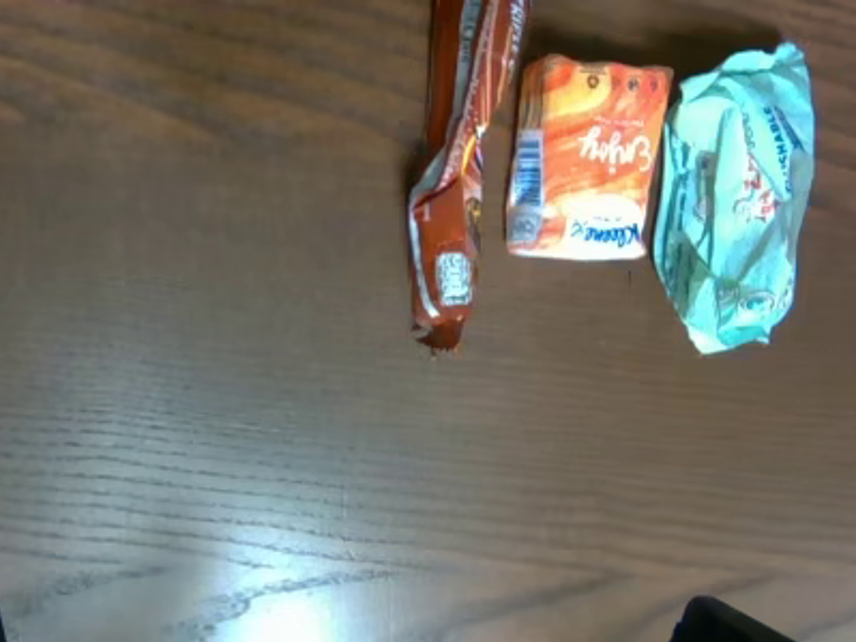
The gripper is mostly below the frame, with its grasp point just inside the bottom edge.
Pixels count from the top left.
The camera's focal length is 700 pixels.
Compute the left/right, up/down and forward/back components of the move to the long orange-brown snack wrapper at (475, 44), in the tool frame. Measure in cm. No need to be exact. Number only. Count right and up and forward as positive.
(+5, +7, +20)

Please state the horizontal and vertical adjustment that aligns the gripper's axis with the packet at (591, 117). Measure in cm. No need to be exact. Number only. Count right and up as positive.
(+9, +5)

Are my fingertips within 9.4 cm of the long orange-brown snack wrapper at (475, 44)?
no

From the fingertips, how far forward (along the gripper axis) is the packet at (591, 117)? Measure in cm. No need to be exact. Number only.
21

